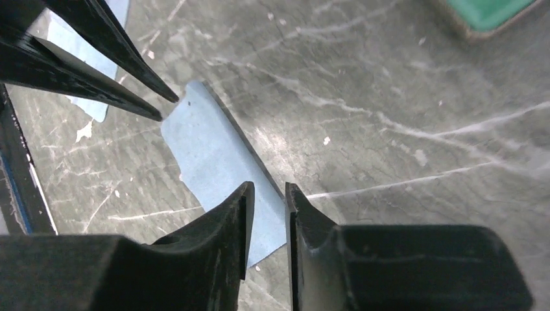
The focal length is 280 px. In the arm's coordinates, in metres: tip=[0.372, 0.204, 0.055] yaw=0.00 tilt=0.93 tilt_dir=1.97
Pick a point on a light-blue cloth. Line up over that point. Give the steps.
Light-blue cloth: pixel (216, 162)
Spot straight below the gripper: (302, 180)
Error right in the picture ≈ -0.070 m
Error up in the picture ≈ 0.010 m
Picture right, in the arm's axes = (cos(yaw), sin(yaw)) = (cos(0.00), sin(0.00)) = (1.000, 0.000)
Picture up, in the arm's axes = (-sin(yaw), cos(yaw)) = (0.000, 1.000)
Move = error right × picture right + error up × picture up = -0.070 × (1.000, 0.000) + 0.010 × (0.000, 1.000) = (-0.070, 0.010) m
Target = tip + move = (0.372, 0.204) + (-0.070, 0.010) = (0.302, 0.214) m
Distance to move = √((-0.070)² + 0.010²) = 0.071 m
Lined up before moving (within 0.02 m)? 0.071 ≥ 0.02, so no
